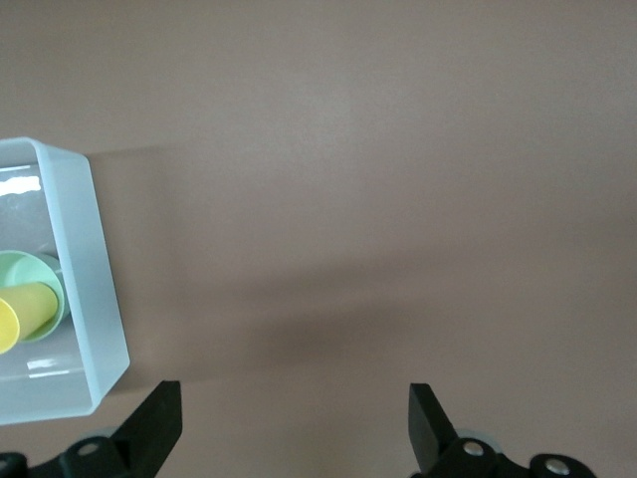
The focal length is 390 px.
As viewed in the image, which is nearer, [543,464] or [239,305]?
[543,464]

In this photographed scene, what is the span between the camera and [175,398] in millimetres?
151

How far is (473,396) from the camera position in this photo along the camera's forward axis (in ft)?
1.882

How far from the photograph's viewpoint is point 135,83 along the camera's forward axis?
1.626 feet

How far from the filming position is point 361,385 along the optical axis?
0.571m

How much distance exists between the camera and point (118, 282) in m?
0.544

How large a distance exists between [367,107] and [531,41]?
22.2cm

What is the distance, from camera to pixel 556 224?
527 mm

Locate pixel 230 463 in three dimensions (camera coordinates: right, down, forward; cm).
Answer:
(-14.2, 34.3, 59.6)

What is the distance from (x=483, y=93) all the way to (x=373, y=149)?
158 millimetres

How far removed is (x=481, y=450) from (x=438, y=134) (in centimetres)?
46.4

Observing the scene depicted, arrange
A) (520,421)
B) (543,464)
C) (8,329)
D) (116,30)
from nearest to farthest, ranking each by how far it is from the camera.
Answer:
1. (543,464)
2. (8,329)
3. (116,30)
4. (520,421)

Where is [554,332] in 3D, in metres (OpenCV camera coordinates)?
(0.338, 0.129, 0.555)

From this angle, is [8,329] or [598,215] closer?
[8,329]

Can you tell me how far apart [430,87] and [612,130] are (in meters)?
0.250

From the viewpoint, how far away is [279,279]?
21.34 inches

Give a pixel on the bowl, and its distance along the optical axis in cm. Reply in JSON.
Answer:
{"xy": [36, 272], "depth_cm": 53.5}

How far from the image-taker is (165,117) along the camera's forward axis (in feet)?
1.651
